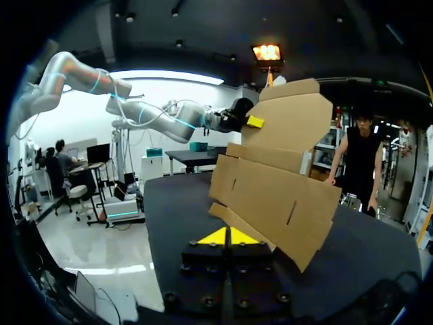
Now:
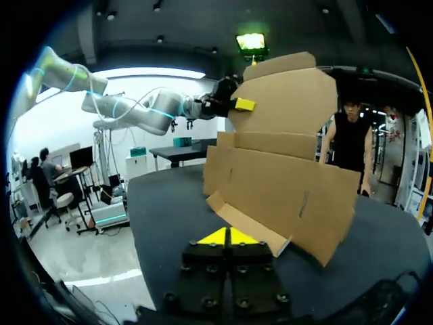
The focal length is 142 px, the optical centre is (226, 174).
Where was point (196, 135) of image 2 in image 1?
[212, 141]
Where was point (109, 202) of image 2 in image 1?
[122, 199]
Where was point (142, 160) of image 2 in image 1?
[158, 161]
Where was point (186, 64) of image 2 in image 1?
[205, 70]
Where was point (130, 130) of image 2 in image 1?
[147, 131]
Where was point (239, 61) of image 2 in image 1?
[257, 70]
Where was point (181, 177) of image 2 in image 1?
[194, 183]
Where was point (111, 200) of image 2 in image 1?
[125, 197]
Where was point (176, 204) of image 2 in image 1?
[187, 208]
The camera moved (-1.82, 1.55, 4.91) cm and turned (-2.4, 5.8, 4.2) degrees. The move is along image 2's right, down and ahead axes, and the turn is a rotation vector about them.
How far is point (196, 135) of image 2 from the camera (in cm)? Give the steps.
Match in image 1: (212, 141)
Lens distortion: small
Without the rotation = (212, 141) rotated by (2.4, -5.8, -4.2) degrees = (194, 136)
Disparity in x = 194 - 196 = -2 px, too small to triangulate
Depth by eye: about 335.9 cm
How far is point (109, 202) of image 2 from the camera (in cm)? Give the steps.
Match in image 1: (122, 199)
Lens distortion: too large to triangulate
Depth by eye: about 112.5 cm
